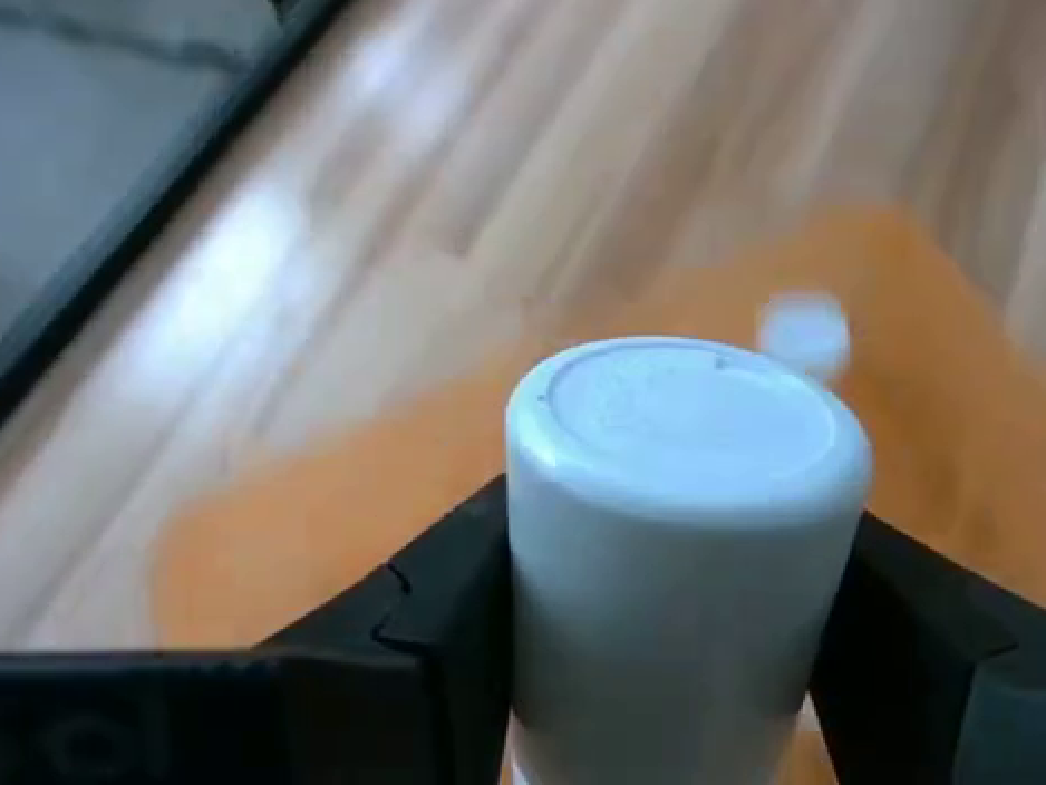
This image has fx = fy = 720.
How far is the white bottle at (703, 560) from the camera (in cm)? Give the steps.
Real size ≈ 3.5 cm
Edge pixels: (514, 560), (844, 560)
Apparent size = 844 - 514 = 330 px
Depth = focal length · real size / apparent size = 720 · 3.5 / 330 = 7.6 cm
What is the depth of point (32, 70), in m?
2.490
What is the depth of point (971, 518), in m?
0.240
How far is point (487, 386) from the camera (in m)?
0.307
